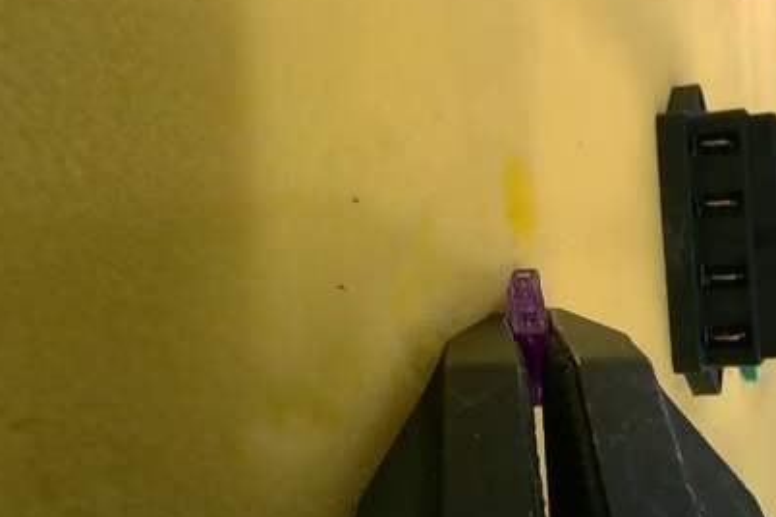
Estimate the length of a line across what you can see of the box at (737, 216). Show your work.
Actual size ≈ 6.3 cm
Opposite edges: (732, 110), (745, 366)
Size in the image = √((745 - 732)² + (366 - 110)²) = 256 px
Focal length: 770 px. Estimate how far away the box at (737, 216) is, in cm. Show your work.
Distance from the camera = focal length · actual size / size in the image = 770 · 6.3 / 256 = 18.9 cm
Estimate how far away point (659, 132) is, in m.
0.19
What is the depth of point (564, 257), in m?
0.13
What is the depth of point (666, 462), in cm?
6.5
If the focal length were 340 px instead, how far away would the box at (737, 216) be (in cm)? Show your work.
Distance from the camera = focal length · actual size / size in the image = 340 · 6.3 / 256 = 8.4 cm
